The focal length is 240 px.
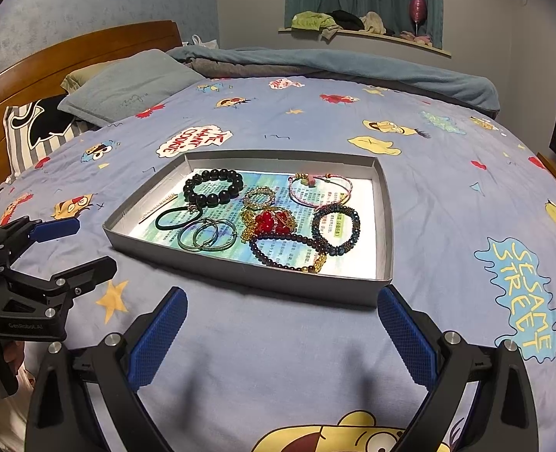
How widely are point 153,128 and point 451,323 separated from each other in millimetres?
720

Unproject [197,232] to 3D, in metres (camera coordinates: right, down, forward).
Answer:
(-0.088, 0.008, 0.250)

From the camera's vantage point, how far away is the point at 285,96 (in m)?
0.697

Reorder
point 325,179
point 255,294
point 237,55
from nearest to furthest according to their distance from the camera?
point 255,294 → point 325,179 → point 237,55

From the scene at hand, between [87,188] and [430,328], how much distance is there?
53.9cm

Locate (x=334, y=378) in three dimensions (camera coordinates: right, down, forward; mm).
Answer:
(37, 100, 130)

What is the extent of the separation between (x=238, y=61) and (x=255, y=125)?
842mm

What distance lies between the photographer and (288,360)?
0.143 metres

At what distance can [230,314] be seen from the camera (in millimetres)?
173

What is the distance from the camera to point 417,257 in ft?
0.646

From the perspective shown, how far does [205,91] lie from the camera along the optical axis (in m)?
0.826

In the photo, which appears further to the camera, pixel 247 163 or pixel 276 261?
pixel 247 163

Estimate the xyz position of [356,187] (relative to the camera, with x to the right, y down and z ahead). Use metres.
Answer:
(0.098, -0.048, 0.285)

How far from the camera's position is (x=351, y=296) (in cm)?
16.1

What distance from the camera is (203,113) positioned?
618 mm

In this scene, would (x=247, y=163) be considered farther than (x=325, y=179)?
Yes

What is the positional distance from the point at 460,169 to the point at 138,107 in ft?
3.229

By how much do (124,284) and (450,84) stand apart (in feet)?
4.224

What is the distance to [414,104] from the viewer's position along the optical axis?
66.5 cm

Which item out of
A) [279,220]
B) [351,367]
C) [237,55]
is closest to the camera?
[351,367]

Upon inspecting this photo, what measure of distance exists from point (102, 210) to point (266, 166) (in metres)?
0.269

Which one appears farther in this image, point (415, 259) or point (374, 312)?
point (415, 259)

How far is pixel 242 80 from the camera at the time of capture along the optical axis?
0.945 meters
